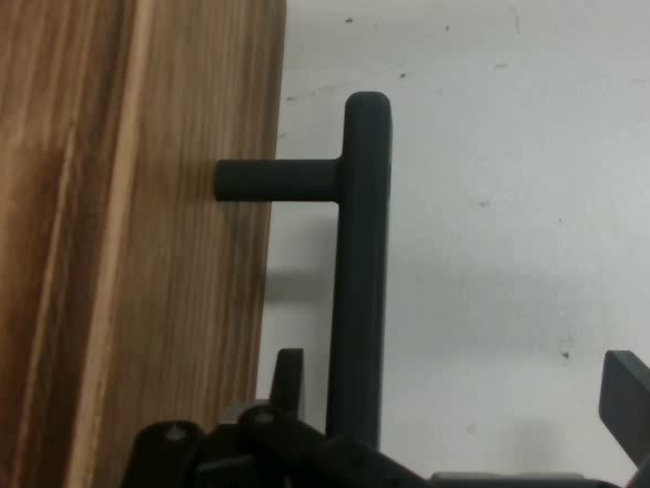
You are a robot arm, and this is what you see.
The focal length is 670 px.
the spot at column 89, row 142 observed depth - 15.1 centimetres
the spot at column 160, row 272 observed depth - 17.6 centimetres
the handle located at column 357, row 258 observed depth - 19.4 centimetres
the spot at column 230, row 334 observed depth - 23.1 centimetres
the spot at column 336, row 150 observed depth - 28.4 centimetres
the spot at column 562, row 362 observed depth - 24.6 centimetres
